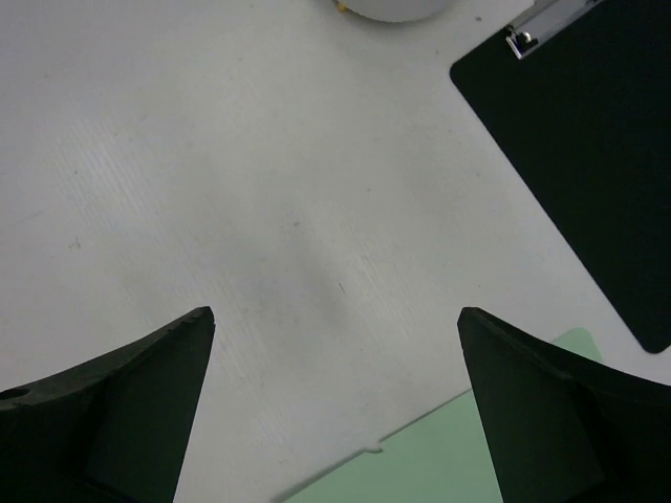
what depth is the spot at pixel (591, 176) at
Answer in a sentence. Answer: Its depth is about 351 mm.
which of the spot at pixel (458, 417) and the spot at pixel (615, 401) does the camera see from farther away
Answer in a sentence. Answer: The spot at pixel (458, 417) is farther.
Estimate how far from the lens the spot at pixel (225, 284) is. Answer in a sentence. Answer: The depth is 323 mm.
what is distance of the spot at pixel (401, 248) to the camera
Tell me briefly. Answer: Depth: 336 mm.
Measure the straight-line distance from the spot at pixel (591, 176) to the spot at pixel (285, 268). Tell me briefly. Answer: About 272 mm.
what depth is the spot at pixel (518, 75) at
Tell me briefly. Answer: Roughly 346 mm from the viewpoint.
